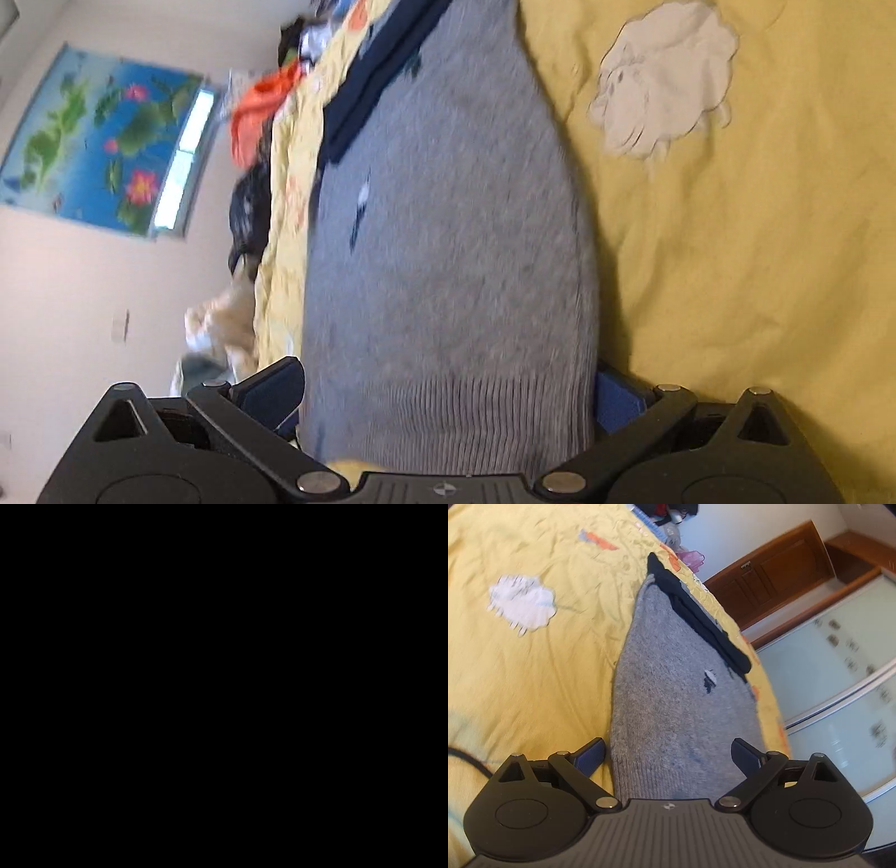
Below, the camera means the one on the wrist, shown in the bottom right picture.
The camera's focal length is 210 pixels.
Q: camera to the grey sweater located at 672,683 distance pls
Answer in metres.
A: The grey sweater located at 672,683 appears at a camera distance of 0.253 metres.
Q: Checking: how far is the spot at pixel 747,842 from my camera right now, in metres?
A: In this image, the depth of the spot at pixel 747,842 is roughly 0.041 metres.
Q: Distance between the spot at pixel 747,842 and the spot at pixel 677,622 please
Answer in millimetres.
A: distance from the spot at pixel 747,842 to the spot at pixel 677,622 is roughly 360 millimetres
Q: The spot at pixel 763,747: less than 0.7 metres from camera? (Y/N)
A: Y
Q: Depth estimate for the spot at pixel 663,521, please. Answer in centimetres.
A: The camera is separated from the spot at pixel 663,521 by 145.3 centimetres.
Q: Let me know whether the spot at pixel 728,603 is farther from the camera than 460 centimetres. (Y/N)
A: N
